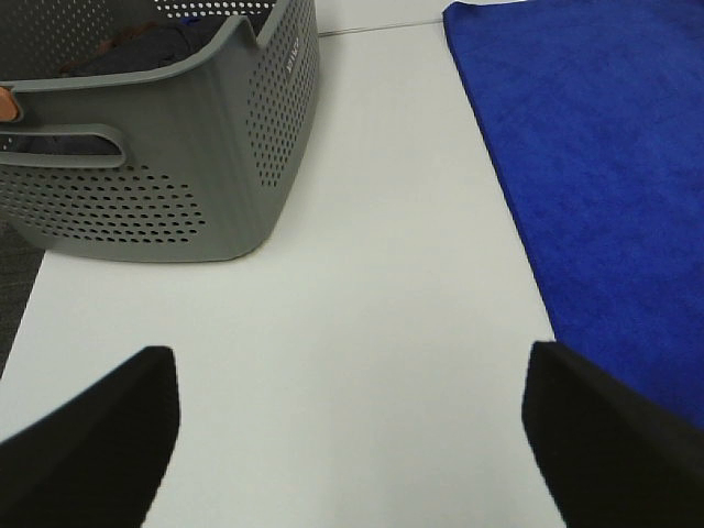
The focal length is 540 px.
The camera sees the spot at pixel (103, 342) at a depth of 17.2 inches.
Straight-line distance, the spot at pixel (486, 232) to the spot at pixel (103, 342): 13.0 inches.
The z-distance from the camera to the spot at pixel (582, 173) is 19.9 inches.
